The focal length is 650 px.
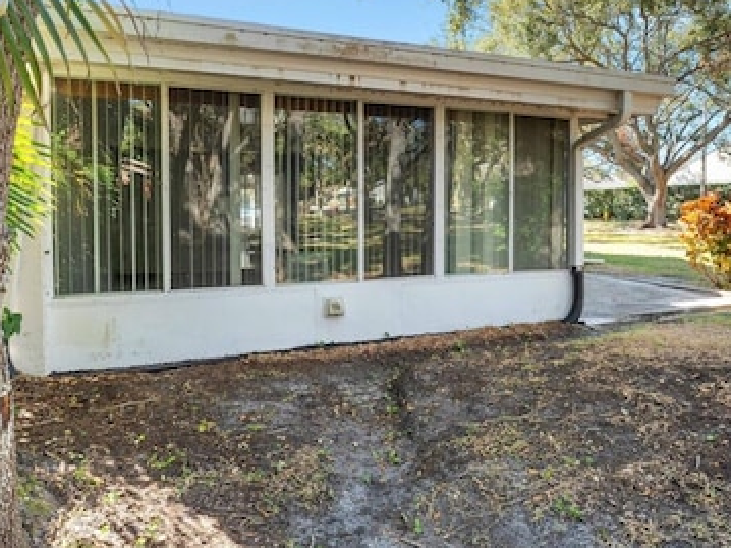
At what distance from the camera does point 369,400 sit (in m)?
4.77

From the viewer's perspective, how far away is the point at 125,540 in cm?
294

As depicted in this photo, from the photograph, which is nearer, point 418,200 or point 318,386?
point 318,386

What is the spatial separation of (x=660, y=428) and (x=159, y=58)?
163 inches

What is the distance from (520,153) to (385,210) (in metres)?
1.65

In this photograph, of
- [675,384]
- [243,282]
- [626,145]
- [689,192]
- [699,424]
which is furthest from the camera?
[689,192]

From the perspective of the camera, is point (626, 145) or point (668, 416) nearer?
point (668, 416)

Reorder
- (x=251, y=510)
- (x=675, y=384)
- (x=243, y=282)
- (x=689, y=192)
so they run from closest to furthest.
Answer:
(x=251, y=510)
(x=675, y=384)
(x=243, y=282)
(x=689, y=192)

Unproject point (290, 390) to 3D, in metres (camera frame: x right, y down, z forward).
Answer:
(-0.54, 0.86, 4.96)

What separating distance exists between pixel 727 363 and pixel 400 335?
9.52ft

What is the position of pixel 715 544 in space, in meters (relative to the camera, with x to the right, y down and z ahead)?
(1.54, 1.18, 2.80)

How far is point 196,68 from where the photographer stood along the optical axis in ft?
15.6

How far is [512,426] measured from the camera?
412 cm

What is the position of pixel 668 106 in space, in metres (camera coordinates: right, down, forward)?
(11.07, -6.08, 22.65)

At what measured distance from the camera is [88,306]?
526cm

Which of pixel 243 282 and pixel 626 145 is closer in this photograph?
pixel 243 282

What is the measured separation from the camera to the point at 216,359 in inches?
224

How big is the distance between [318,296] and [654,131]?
21.2m

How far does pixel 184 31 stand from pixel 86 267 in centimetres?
201

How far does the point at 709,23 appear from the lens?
15.1m

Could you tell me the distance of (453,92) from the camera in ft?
18.9

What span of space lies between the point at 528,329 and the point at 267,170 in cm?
317

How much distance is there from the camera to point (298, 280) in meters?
6.03
